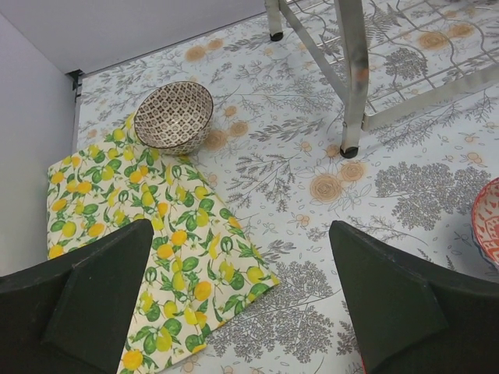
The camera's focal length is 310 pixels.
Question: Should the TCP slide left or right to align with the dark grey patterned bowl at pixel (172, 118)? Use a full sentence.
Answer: In this image, the dark grey patterned bowl at pixel (172, 118) sits on the gripper's left.

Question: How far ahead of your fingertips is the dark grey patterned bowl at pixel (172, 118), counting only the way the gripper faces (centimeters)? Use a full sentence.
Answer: The forward distance from the fingertips along the gripper's axis to the dark grey patterned bowl at pixel (172, 118) is 31.0 centimeters.

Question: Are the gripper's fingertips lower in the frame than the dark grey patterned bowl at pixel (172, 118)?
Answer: Yes.

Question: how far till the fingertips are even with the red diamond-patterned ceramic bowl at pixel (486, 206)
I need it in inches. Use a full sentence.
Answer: Along where the gripper points, the separation between its tips and the red diamond-patterned ceramic bowl at pixel (486, 206) is 4.3 inches.

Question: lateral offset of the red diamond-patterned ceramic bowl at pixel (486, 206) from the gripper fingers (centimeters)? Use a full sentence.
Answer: The lateral shift required before the jaws line up with the red diamond-patterned ceramic bowl at pixel (486, 206) is 25.6 centimeters to the right.

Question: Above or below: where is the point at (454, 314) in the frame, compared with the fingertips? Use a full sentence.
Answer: In the frame, the point at (454, 314) is below the fingertips.

